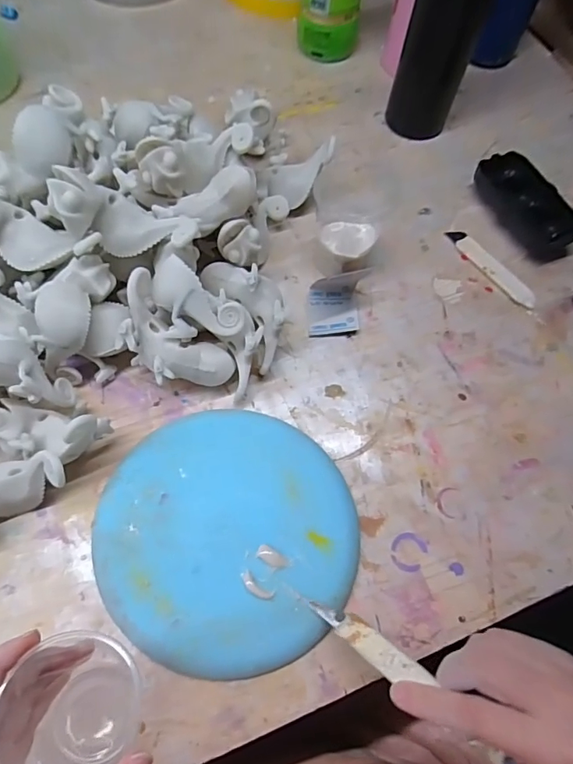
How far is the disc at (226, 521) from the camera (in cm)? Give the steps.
Opposite edges: (224, 410), (226, 681)
Real size: about 19.2 cm
Size in pixels = sqrt((226 - 224)^2 + (681 - 410)^2) = 271 px
Focal length: about 470 px
Distance = focal length * real size / size in pixels = 470 * 19.2 / 271 = 33.3 cm
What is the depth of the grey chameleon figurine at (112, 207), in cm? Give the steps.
Opposite edges: (51, 179), (190, 238)
Real size: about 10.8 cm
Size in pixels = sqrt((190 - 51)^2 + (238 - 179)^2) = 151 px
Distance = focal length * real size / size in pixels = 470 * 10.8 / 151 = 33.6 cm
